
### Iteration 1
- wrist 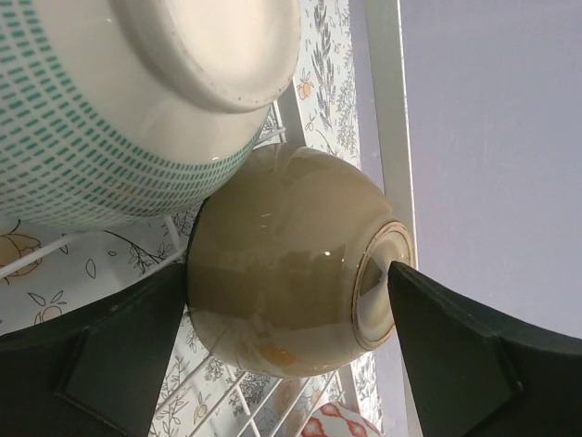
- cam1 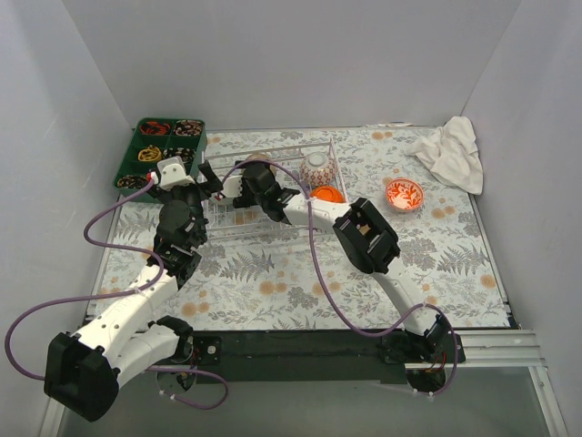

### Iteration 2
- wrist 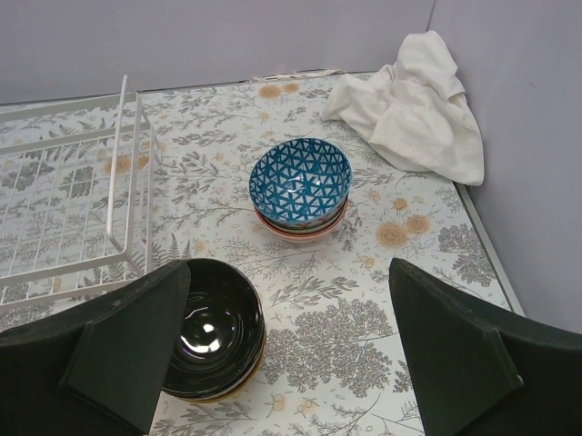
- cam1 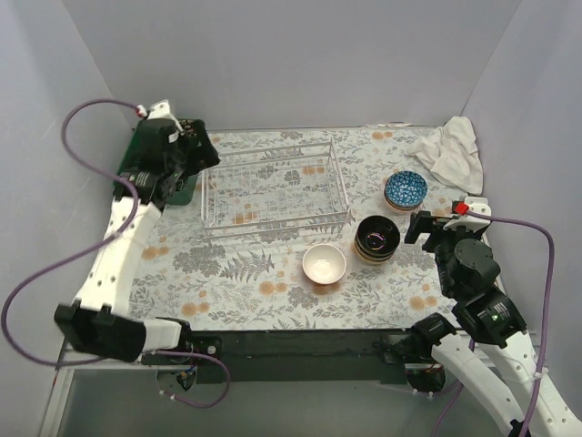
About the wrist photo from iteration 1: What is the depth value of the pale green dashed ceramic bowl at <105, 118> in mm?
As far as I can tell, the pale green dashed ceramic bowl at <105, 118> is 74 millimeters from the camera.
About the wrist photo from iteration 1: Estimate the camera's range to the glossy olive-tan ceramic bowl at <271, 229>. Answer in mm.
The depth of the glossy olive-tan ceramic bowl at <271, 229> is 124 millimeters.
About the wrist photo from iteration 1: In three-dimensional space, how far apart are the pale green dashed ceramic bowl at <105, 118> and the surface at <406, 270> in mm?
The estimated distance from the surface at <406, 270> to the pale green dashed ceramic bowl at <105, 118> is 104 millimeters.
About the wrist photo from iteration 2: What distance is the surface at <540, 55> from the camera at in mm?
The estimated depth of the surface at <540, 55> from the camera is 389 millimeters.
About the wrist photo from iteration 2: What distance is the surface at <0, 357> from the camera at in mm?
The camera's distance to the surface at <0, 357> comes out to 54 millimeters.
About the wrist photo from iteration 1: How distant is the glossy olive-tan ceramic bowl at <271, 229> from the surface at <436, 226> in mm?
As the crow flies, the surface at <436, 226> to the glossy olive-tan ceramic bowl at <271, 229> is 329 millimeters.
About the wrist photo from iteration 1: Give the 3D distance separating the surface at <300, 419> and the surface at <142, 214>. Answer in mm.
The segment joining the surface at <300, 419> and the surface at <142, 214> has a length of 293 millimeters.
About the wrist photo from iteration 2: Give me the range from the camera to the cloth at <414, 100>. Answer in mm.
The z-distance from the camera to the cloth at <414, 100> is 550 millimeters.
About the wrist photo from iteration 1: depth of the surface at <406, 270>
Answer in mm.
The estimated depth of the surface at <406, 270> from the camera is 129 millimeters.
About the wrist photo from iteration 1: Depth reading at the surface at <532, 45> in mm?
The picture puts the surface at <532, 45> at a depth of 307 millimeters.
